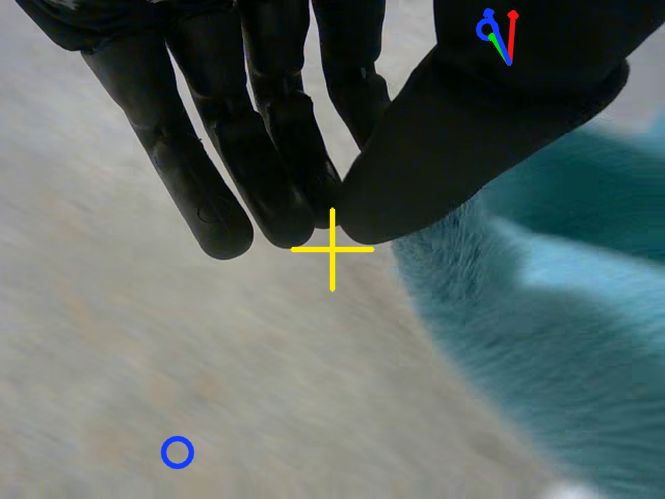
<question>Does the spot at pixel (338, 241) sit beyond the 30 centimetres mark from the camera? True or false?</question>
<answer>True.</answer>
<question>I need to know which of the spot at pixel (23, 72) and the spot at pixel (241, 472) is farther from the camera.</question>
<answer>The spot at pixel (23, 72).</answer>
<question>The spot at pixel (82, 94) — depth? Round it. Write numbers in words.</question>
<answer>Sixty-nine centimetres.</answer>
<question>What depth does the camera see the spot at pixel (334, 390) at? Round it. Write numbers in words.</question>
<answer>Fifty-nine centimetres.</answer>
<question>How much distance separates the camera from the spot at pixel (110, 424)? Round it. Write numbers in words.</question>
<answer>Fifty-four centimetres.</answer>
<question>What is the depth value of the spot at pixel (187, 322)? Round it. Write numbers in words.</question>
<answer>Fifty-nine centimetres.</answer>
